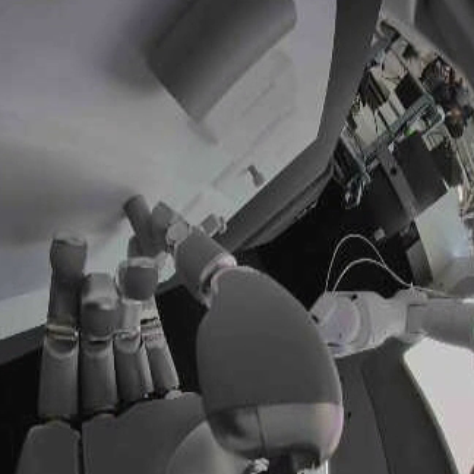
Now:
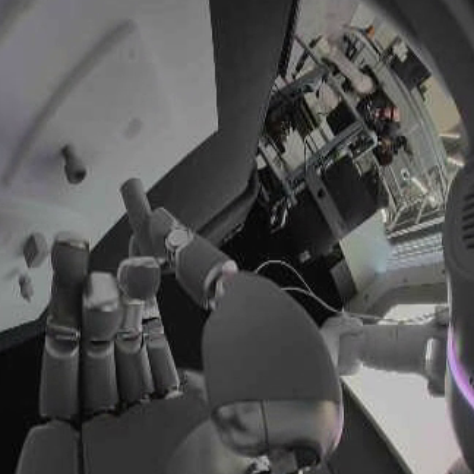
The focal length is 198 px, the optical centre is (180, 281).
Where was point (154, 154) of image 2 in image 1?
[280, 161]
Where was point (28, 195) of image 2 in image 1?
[221, 189]
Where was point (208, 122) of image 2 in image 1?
[312, 136]
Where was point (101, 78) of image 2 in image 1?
[276, 129]
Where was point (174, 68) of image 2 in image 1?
[304, 115]
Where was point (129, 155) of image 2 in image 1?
[270, 164]
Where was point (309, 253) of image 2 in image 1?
[383, 232]
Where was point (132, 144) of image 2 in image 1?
[273, 157]
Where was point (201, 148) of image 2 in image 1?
[303, 151]
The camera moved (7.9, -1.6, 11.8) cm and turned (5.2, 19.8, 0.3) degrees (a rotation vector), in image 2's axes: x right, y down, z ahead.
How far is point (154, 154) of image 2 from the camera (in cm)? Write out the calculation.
Same point in image 1: (280, 161)
Lens distortion: too large to triangulate
Depth ≈ 18.7 cm
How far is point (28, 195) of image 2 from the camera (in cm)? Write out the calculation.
Same point in image 1: (221, 189)
Lens distortion: too large to triangulate
Depth ≈ 11.4 cm
